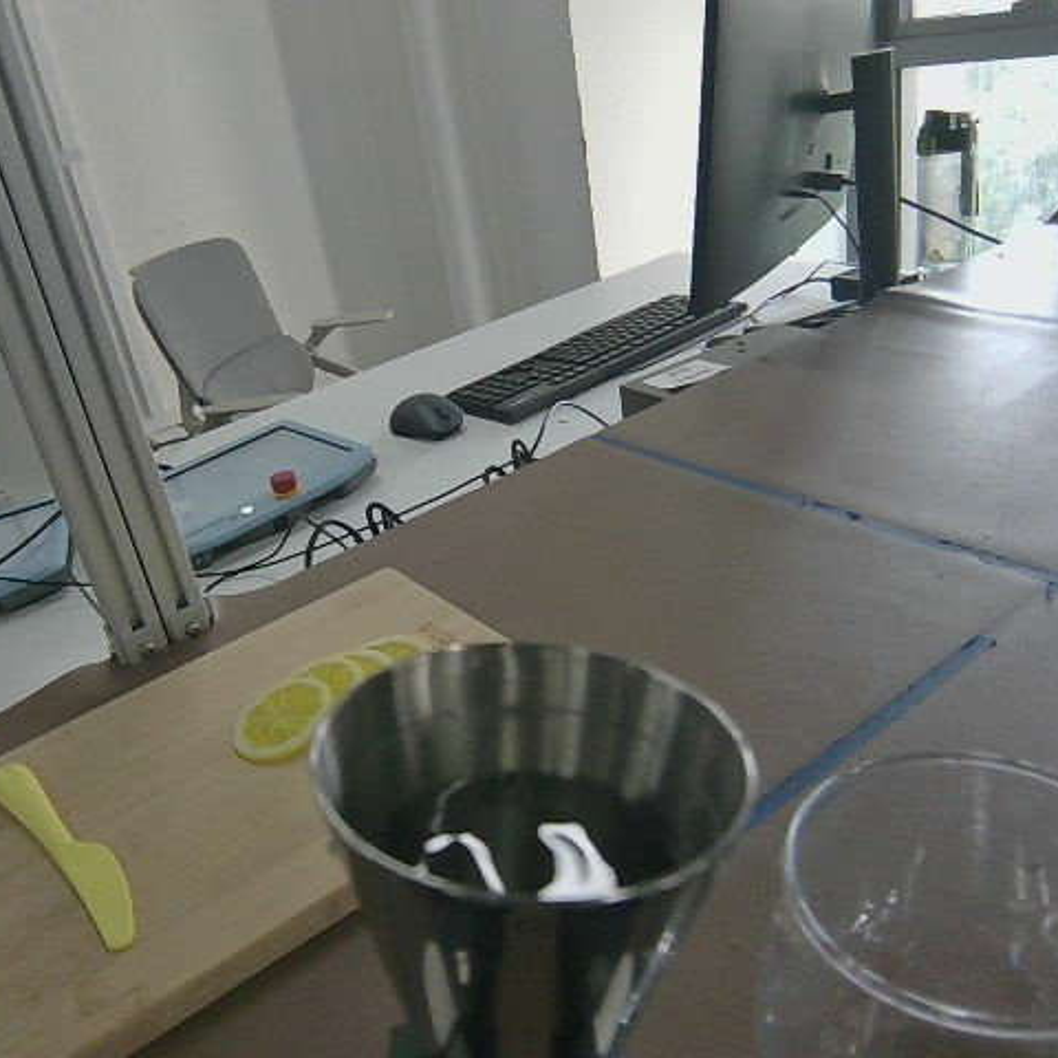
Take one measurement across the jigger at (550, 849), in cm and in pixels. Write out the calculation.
Actual size ≈ 5.6 cm
Opposite edges: (342, 849), (728, 849)
Size in pixels = 728 − 342 = 386 px
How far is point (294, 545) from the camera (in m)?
1.033
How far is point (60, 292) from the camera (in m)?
0.589
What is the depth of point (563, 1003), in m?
0.147
